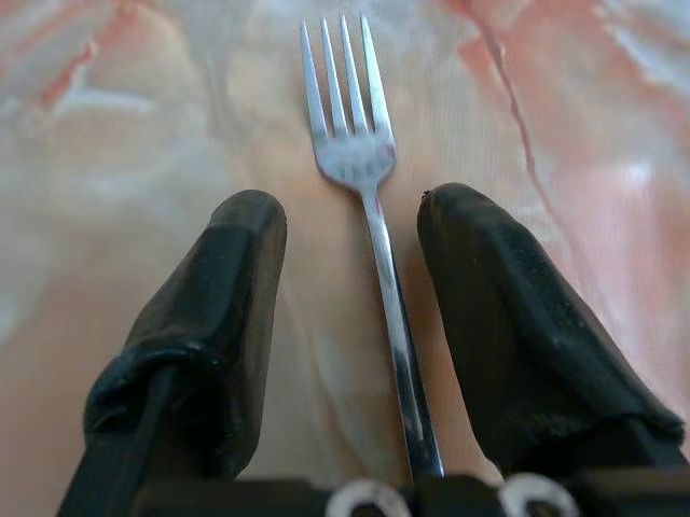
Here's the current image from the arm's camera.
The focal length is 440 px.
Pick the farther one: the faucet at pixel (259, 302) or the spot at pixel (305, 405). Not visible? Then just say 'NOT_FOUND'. NOT_FOUND
Check whether the distance from the camera to the metal fork at pixel (361, 183) exceeds 200 millimeters. Not visible? Then just say 'NOT_FOUND'. no
